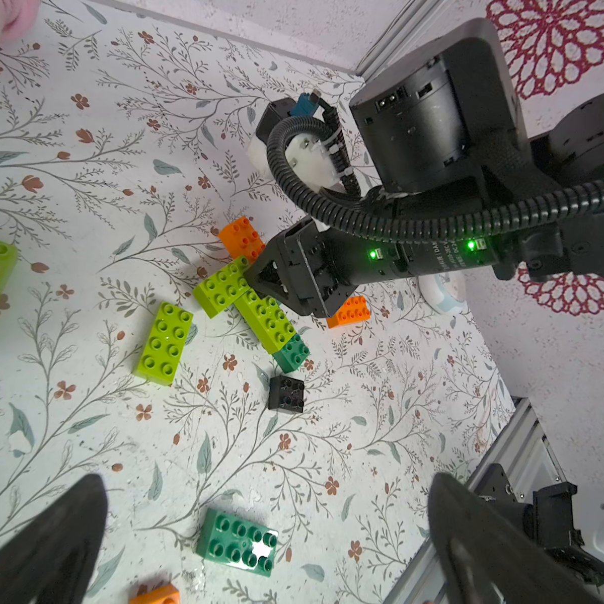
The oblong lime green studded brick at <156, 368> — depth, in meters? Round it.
0.29 meters.
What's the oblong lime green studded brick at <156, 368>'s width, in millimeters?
31 millimeters.
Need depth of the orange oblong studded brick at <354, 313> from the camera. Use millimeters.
445 millimeters.
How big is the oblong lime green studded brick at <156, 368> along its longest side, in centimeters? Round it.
7 centimeters.
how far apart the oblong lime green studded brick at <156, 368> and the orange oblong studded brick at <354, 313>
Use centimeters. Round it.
26 centimeters.
